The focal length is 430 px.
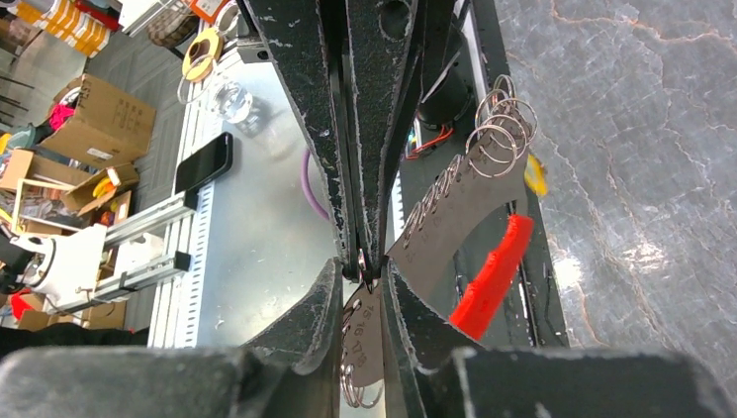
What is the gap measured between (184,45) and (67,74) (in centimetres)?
350.9

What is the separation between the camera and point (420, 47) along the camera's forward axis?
0.419 ft

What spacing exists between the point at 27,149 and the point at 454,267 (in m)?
3.27

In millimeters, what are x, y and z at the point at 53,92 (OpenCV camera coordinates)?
(-3064, -1130, 4136)

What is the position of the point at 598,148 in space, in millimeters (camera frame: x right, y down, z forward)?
(212, -56, 391)

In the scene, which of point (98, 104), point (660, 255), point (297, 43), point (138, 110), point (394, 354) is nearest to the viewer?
point (394, 354)

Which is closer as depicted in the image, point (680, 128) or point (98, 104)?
point (680, 128)

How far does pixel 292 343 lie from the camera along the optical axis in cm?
7.8

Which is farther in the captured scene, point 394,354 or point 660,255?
point 660,255

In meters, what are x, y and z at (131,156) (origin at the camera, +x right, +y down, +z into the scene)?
(-1.541, -0.342, 2.758)

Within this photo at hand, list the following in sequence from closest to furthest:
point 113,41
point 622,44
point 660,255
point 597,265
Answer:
point 660,255 < point 597,265 < point 622,44 < point 113,41

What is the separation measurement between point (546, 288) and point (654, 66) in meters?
0.23

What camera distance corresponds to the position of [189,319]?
637 millimetres

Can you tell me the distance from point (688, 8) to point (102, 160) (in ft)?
10.28

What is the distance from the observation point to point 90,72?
13.201 feet

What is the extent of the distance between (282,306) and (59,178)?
2.86m

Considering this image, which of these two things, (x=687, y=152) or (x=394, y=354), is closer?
(x=394, y=354)

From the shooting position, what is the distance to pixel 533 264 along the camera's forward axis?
15.45 inches

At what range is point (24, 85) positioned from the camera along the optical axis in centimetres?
423.2

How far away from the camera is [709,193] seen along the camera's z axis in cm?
33.2

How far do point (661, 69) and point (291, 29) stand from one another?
1.330 feet

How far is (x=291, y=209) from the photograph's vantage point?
1.944 ft

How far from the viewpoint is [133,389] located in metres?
0.03
